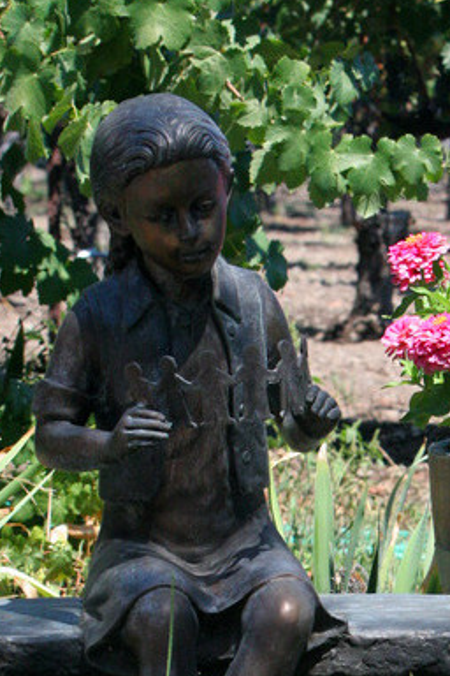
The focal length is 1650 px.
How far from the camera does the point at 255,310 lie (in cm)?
306

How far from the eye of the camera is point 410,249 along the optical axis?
3.92 metres

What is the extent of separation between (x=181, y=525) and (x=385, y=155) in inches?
82.1

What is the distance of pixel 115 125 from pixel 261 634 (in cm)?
92

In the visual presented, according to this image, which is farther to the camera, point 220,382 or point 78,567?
point 78,567

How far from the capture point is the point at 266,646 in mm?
2862

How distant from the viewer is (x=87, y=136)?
4.71 metres

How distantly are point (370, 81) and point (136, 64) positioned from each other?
0.79 m

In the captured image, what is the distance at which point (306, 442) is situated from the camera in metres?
3.09

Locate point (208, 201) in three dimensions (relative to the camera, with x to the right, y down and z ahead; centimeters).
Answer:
(-3, -23, 290)

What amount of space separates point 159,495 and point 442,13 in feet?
14.9

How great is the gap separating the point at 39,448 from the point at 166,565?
32 cm

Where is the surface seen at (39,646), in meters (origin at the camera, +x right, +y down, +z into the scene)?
(-0.34, 0.56, 3.01)

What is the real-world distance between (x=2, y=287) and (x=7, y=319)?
6.01 metres

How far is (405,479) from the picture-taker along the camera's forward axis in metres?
4.52

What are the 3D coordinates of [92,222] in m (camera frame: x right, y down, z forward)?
(-0.88, -0.76, 11.21)

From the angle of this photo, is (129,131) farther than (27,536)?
No

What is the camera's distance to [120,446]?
2807 mm

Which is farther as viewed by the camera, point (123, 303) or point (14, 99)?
point (14, 99)

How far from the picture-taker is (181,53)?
15.8 ft

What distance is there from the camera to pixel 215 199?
9.56 feet

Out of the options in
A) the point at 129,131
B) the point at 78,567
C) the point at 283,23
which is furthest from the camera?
the point at 283,23

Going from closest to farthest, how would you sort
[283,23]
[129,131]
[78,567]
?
1. [129,131]
2. [78,567]
3. [283,23]
